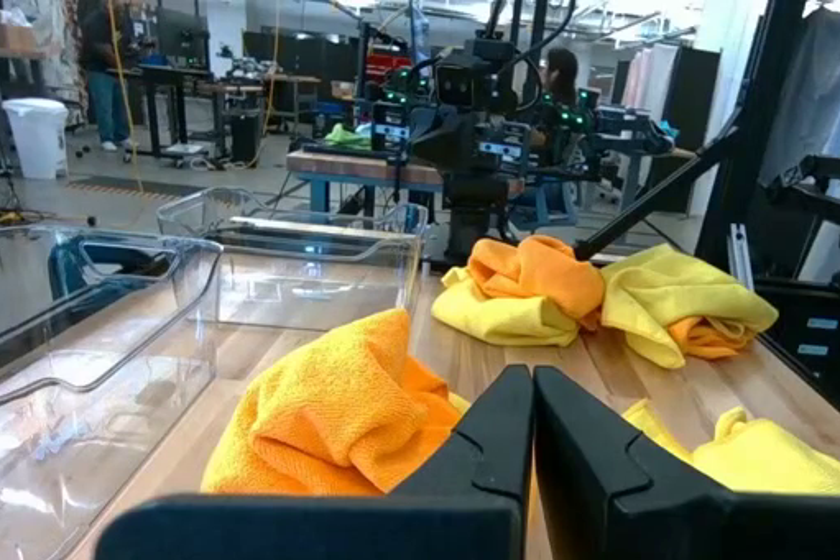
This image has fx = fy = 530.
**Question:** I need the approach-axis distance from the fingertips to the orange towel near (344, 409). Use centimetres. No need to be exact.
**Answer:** 14 centimetres or so.

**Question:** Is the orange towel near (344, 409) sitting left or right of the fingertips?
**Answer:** The orange towel near (344, 409)? left.

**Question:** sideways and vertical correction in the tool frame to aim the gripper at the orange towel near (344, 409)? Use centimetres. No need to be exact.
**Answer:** Move the gripper 8 centimetres left and 9 centimetres down.

